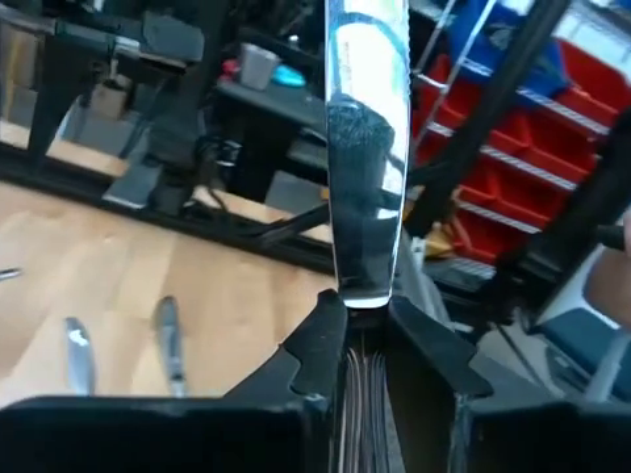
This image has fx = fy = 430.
what is distance of the flat shiny knife located at (362, 157) to the camera
A) 19.6 centimetres B) 89.1 centimetres C) 9.2 centimetres D) 41.8 centimetres
C

what is distance of the surface at (480, 321) to the camera
A) 76.6 centimetres B) 261.1 centimetres C) 173.5 centimetres D) 115.3 centimetres
A

what is distance of the surface at (308, 348) to the camera
A) 7.4 centimetres B) 3.5 centimetres
A

what is distance of the surface at (40, 404) to the camera
A) 7.5 centimetres B) 3.5 centimetres
B

what is distance of the surface at (456, 41) to the camera
A) 97.8 centimetres B) 209.3 centimetres
B

what is distance of the surface at (380, 96) to the camera
A) 9.0 centimetres B) 2.5 centimetres C) 4.8 centimetres
A

Work out how far the flat shiny knife located at (362, 157) is from the surface at (480, 321).
A) 47.6 centimetres B) 75.2 centimetres C) 30.1 centimetres
B

